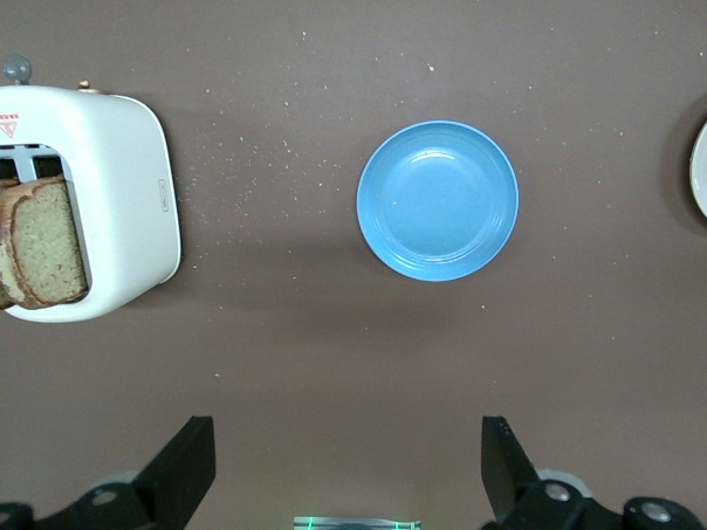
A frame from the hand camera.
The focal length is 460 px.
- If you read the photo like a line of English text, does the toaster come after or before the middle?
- Before.
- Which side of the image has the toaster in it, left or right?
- Left.
